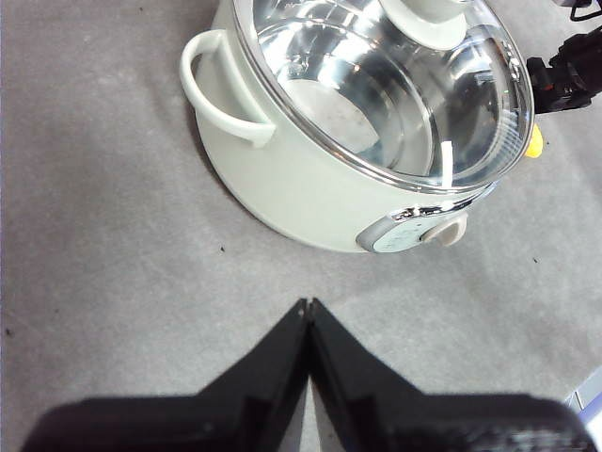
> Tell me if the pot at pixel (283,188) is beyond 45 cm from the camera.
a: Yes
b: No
b
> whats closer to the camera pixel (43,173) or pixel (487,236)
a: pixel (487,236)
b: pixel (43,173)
b
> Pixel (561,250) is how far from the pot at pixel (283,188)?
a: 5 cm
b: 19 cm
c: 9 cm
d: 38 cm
d
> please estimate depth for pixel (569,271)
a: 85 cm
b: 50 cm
b
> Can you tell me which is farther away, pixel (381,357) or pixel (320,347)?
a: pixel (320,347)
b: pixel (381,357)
b
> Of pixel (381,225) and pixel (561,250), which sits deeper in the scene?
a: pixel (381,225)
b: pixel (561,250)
b
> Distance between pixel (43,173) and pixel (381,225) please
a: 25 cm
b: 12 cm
a
